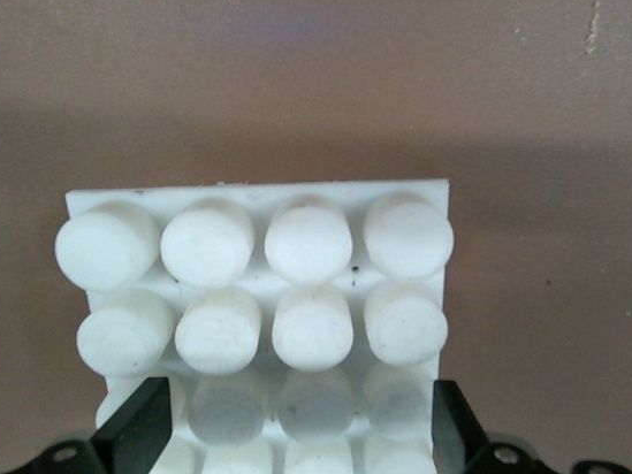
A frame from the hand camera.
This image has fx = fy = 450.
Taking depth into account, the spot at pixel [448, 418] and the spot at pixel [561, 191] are 89 millimetres apart.
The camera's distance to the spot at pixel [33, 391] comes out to 179 millimetres.
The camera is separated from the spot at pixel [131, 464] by 126 millimetres.
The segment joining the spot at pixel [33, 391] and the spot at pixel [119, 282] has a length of 76 millimetres.
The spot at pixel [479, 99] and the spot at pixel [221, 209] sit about 92 millimetres from each other.
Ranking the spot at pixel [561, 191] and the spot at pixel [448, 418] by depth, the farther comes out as the spot at pixel [561, 191].
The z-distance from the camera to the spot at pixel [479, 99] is 144 millimetres.
